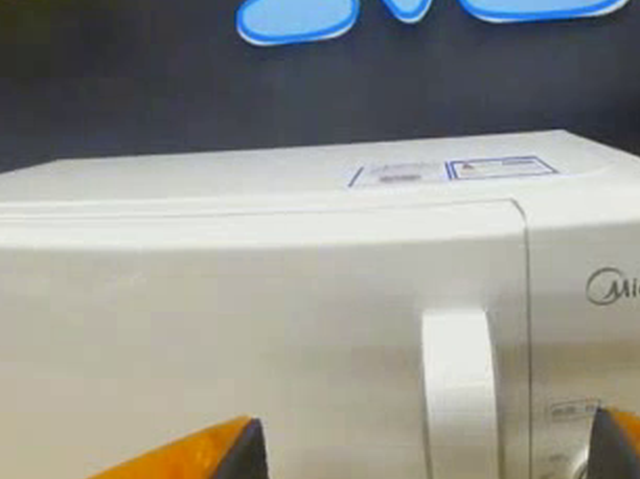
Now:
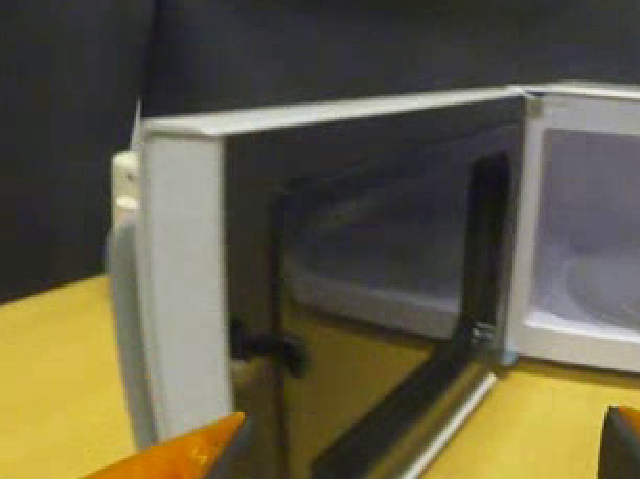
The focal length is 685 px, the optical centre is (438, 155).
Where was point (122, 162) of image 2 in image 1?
out of view
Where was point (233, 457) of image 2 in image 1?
on the gripper
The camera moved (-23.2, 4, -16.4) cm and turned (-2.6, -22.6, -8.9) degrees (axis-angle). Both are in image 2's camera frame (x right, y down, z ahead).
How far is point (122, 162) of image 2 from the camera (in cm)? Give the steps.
Match in image 1: out of view, so can't triangulate
Depth by eye ≈ 57.3 cm
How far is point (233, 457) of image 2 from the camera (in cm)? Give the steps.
Match in image 1: it moves with the camera, so can't triangulate
Depth by eye ≈ 12.2 cm
